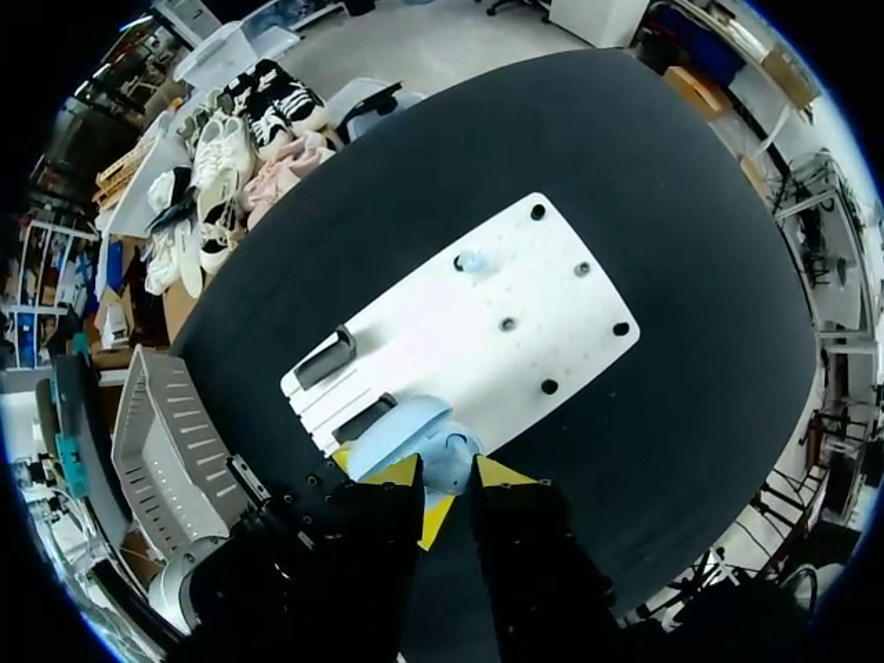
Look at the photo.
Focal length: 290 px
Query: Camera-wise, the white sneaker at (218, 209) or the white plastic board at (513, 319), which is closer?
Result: I'd say the white plastic board.
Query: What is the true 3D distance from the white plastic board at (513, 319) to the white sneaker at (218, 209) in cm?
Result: My estimate is 63.2 centimeters.
